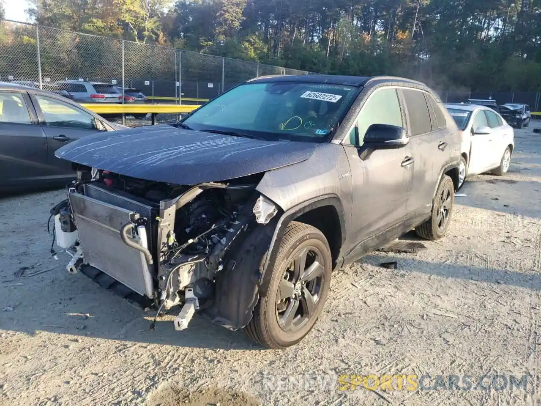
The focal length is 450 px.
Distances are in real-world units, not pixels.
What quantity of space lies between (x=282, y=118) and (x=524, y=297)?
275 centimetres

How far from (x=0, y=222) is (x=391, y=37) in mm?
70509

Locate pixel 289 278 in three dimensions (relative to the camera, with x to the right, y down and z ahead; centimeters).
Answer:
(13, 54, 315)

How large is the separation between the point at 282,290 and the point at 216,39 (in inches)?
2428

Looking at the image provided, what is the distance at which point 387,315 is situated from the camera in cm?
369

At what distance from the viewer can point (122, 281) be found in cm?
298

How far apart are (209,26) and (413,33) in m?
30.3

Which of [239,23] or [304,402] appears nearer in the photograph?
[304,402]

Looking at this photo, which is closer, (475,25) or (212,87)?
(212,87)

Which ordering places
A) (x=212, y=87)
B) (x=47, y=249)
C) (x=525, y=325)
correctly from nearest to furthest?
(x=525, y=325) → (x=47, y=249) → (x=212, y=87)

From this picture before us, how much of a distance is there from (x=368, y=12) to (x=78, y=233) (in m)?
73.1

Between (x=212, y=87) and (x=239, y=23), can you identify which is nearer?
(x=212, y=87)

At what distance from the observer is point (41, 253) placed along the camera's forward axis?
4586 millimetres

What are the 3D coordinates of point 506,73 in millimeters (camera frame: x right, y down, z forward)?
(27802, -15235, 52656)

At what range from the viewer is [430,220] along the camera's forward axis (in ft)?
17.1

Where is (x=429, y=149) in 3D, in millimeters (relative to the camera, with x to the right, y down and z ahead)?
(1668, -562, 4691)

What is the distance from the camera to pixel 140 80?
57.2 ft

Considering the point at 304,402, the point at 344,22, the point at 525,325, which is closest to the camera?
the point at 304,402

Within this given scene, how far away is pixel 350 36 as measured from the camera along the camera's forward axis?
2334 inches

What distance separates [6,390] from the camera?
8.66 ft

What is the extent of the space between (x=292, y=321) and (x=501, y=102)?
160ft

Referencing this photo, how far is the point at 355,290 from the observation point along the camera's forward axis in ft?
13.5

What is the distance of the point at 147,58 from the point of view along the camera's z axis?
15.5 meters
